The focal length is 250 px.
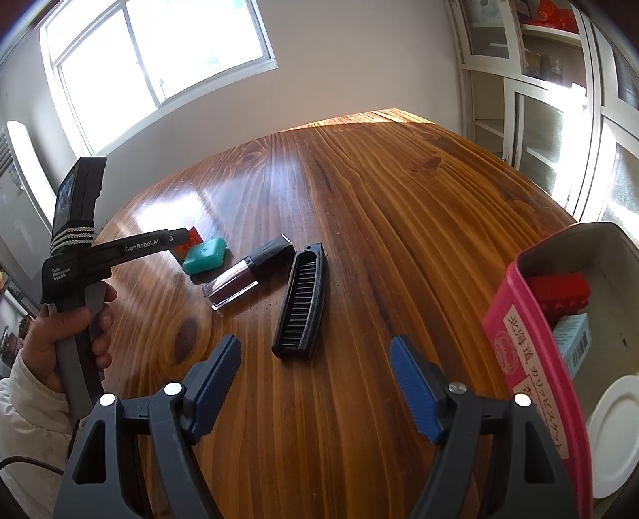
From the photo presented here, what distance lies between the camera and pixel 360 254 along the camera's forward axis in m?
0.218

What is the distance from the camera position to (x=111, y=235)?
1.551 feet

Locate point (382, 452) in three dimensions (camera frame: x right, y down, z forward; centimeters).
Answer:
(3.6, 10.5, 10.3)

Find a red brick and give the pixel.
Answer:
[559,296]

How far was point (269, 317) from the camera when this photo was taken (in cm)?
19.1

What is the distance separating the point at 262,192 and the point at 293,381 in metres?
0.287

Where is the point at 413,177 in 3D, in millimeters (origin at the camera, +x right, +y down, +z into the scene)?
(123, -109, 299)

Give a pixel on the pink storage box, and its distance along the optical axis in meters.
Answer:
[518, 345], 0.096 meters

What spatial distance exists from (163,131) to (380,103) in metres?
1.131

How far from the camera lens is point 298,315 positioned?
16.9cm

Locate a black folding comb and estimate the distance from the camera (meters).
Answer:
[302, 305], 0.176 meters

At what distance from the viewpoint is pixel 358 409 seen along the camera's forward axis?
4.96 inches

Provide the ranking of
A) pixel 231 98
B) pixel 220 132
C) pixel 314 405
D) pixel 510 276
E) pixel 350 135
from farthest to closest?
pixel 220 132 > pixel 231 98 > pixel 350 135 > pixel 314 405 > pixel 510 276

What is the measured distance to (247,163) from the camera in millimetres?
494

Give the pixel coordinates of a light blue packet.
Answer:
(574,345)

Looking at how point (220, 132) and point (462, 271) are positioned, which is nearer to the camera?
point (462, 271)

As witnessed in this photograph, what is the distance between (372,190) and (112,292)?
303 millimetres

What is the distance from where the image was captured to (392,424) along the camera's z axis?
114mm

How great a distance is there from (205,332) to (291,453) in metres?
0.125

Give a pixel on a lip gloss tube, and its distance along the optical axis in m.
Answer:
(246,277), 0.211 m

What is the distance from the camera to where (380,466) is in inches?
3.84

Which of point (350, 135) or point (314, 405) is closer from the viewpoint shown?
point (314, 405)

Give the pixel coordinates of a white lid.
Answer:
[616,433]
